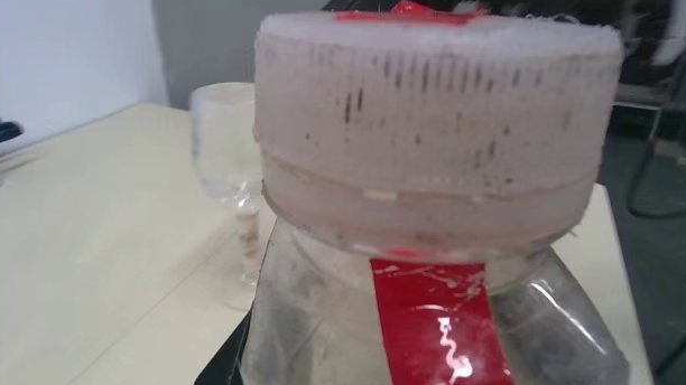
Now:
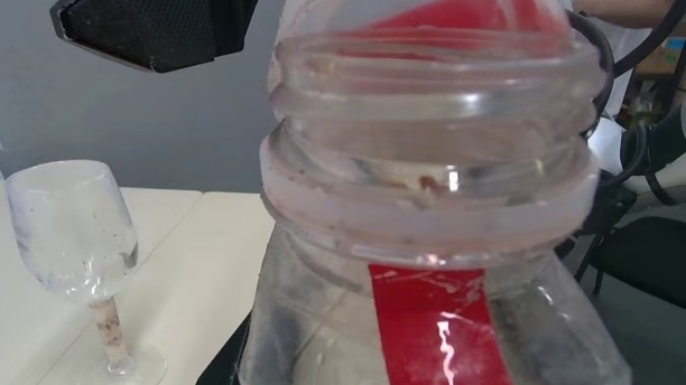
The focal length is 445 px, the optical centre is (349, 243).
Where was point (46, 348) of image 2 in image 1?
[193, 250]
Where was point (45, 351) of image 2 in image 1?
[191, 253]
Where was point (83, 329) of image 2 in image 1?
[223, 240]
